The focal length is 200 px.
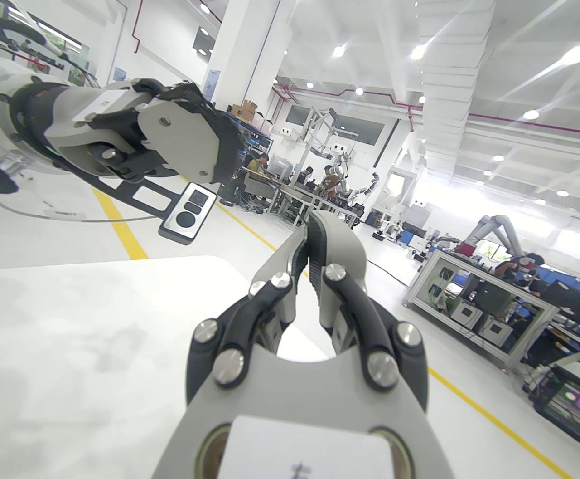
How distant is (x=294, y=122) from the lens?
6994mm

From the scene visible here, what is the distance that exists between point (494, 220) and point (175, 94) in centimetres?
378.9

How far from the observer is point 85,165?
0.145 meters

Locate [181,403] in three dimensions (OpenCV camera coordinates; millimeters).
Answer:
(-157, 222, 250)

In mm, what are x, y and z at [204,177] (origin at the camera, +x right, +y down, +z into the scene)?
(-78, -35, 151)

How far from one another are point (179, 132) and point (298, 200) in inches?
156.18

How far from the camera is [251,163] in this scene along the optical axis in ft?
13.584

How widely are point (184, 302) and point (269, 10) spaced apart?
576.3 cm

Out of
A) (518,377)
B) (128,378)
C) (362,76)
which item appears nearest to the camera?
(128,378)

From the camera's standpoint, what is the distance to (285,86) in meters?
6.973

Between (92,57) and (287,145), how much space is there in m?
5.625

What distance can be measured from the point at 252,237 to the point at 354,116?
242.62 inches

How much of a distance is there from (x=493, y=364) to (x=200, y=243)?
135.28 inches

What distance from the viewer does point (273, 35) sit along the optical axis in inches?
167.16

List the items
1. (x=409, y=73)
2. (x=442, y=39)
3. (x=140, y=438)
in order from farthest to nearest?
1. (x=409, y=73)
2. (x=442, y=39)
3. (x=140, y=438)

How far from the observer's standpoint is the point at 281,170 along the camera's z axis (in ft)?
13.743

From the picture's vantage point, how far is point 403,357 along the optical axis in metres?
0.060

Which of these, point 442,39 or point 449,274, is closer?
point 449,274

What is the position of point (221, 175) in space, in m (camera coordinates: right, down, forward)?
(-0.065, -0.037, 0.152)

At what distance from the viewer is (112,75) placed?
223.11 inches

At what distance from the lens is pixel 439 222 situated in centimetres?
651.1

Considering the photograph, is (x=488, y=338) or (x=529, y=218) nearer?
(x=488, y=338)

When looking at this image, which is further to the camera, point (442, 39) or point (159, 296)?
point (442, 39)
